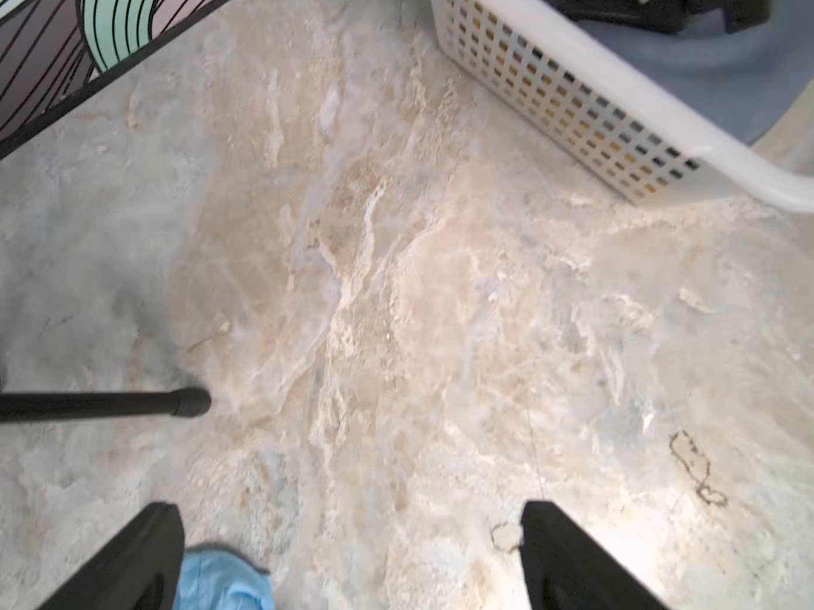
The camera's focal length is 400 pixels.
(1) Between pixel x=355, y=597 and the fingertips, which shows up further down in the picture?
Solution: Pixel x=355, y=597.
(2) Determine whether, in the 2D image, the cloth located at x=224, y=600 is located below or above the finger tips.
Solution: Below.
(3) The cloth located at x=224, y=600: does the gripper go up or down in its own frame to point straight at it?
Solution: Down.
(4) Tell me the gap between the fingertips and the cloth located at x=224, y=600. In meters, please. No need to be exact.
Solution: Approx. 0.19 m.
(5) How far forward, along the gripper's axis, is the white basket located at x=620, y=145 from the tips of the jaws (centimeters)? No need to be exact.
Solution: Approx. 17 cm.
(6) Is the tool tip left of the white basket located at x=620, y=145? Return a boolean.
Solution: True
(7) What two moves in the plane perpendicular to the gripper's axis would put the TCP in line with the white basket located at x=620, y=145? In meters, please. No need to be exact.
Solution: Right by 0.15 m, up by 0.06 m.
